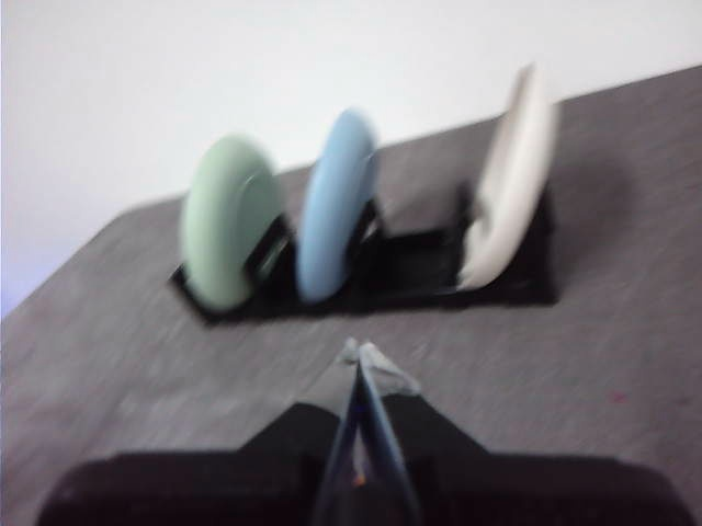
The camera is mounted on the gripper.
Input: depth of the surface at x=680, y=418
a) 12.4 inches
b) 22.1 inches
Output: a
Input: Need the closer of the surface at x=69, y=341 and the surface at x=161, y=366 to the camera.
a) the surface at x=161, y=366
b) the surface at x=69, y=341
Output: a
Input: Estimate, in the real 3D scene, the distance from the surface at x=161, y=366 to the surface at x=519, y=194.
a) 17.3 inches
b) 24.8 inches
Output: a
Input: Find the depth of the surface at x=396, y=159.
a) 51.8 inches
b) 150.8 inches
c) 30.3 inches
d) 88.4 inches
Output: c
